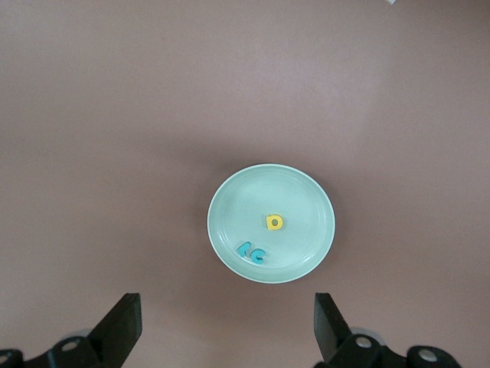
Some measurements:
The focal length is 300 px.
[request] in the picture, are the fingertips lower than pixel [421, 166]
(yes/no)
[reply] Yes.
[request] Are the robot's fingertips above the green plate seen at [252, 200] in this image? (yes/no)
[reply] No.
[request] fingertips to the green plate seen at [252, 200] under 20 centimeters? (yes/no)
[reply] No.
